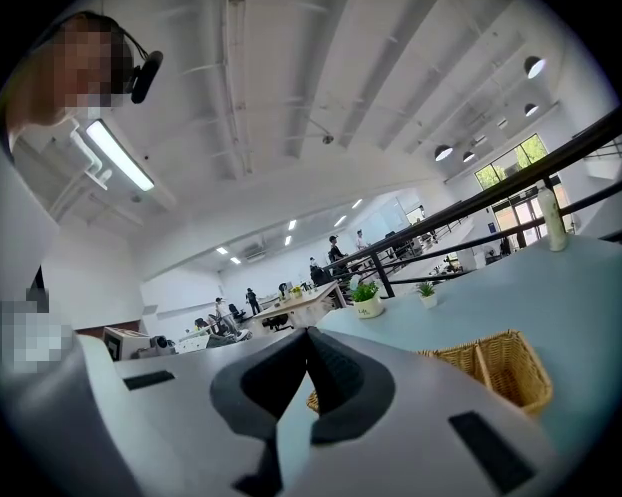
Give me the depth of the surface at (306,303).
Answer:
170.4 cm
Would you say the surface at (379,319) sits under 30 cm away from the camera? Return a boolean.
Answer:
False
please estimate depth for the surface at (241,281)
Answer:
505.5 cm
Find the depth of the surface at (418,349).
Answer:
27.5 cm
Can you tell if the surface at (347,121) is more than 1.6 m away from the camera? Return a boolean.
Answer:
True
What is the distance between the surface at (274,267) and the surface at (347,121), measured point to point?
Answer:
490.3 cm
